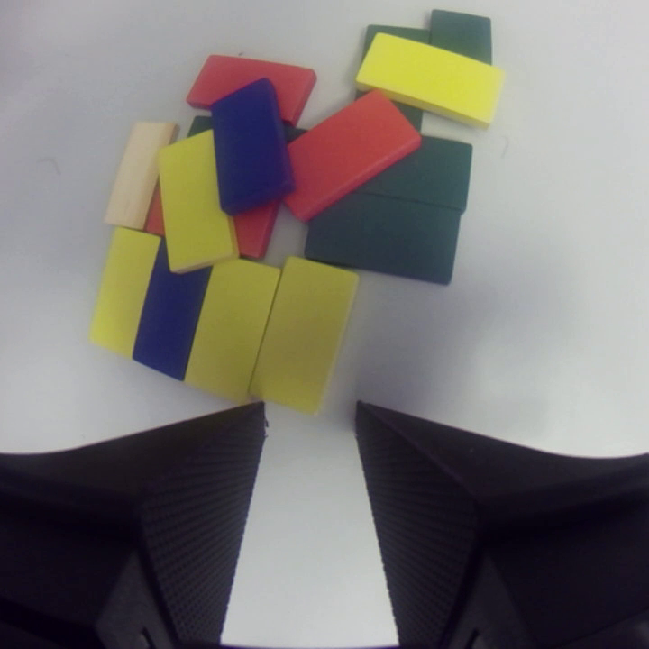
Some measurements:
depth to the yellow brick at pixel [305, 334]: 4.5 in
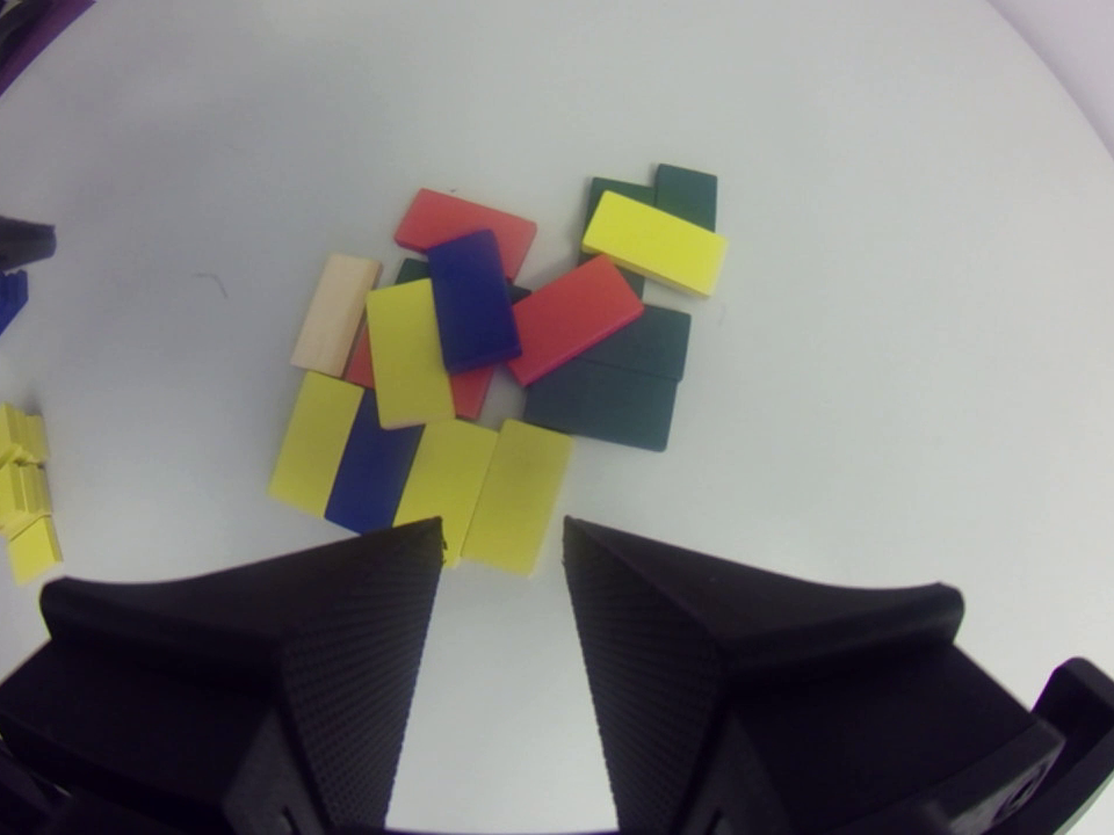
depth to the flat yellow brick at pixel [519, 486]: 5.8 in
